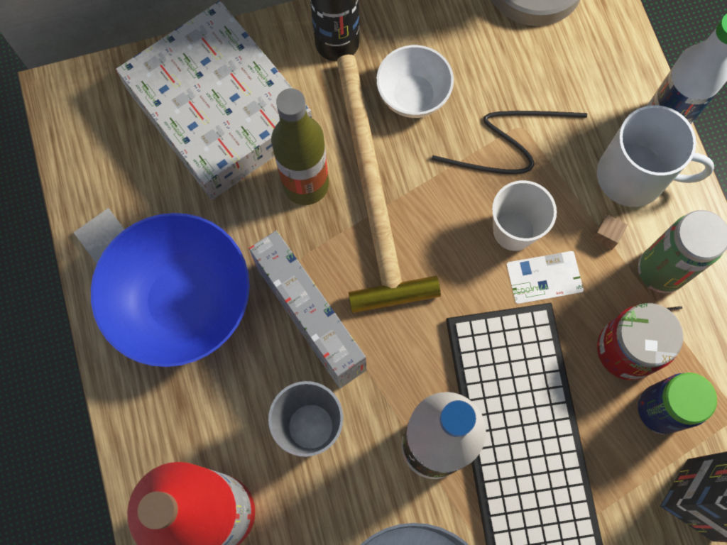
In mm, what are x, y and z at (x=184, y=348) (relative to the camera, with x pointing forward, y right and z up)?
(1064, -214, -91)

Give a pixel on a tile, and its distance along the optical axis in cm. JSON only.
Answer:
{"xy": [99, 233], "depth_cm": 111.6}

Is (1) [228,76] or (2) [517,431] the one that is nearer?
(2) [517,431]

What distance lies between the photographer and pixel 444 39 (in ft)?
3.92

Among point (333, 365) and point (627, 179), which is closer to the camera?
point (333, 365)

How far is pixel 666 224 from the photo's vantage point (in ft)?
3.68

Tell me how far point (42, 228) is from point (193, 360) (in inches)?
39.92

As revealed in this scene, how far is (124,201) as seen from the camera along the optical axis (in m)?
1.13

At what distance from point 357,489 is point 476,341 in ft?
0.73

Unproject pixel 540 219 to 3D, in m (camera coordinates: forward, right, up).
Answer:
(1.090, 0.218, 0.065)

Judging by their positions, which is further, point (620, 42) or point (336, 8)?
point (620, 42)

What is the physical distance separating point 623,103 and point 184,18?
63.0cm

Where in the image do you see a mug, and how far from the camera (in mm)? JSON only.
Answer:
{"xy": [652, 151], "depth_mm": 1144}

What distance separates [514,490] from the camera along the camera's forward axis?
1018mm

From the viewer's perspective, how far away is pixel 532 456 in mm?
1032

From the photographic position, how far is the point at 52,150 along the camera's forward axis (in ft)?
3.79

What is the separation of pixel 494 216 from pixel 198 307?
377mm

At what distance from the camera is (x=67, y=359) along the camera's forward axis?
71.26 inches

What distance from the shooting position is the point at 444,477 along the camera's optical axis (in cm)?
102.5
